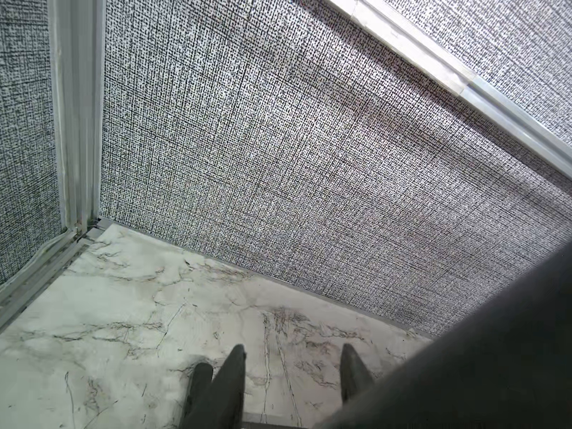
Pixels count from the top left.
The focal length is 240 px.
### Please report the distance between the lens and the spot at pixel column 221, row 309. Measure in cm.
43.1 centimeters

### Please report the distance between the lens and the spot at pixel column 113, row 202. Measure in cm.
46.8 centimeters

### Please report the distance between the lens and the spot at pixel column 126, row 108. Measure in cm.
38.4 centimeters

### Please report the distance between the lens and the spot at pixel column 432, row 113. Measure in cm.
39.2 centimeters

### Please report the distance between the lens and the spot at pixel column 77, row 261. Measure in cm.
38.2 centimeters

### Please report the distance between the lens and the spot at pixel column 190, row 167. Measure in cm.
44.0 centimeters

